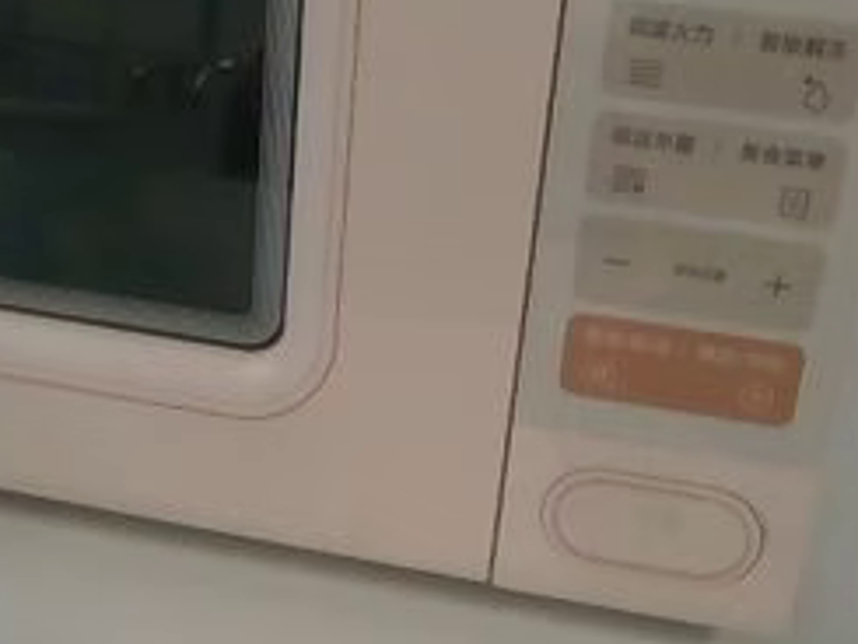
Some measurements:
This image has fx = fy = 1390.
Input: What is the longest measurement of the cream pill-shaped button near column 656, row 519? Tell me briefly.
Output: The maximum extent of the cream pill-shaped button near column 656, row 519 is roughly 59 mm.
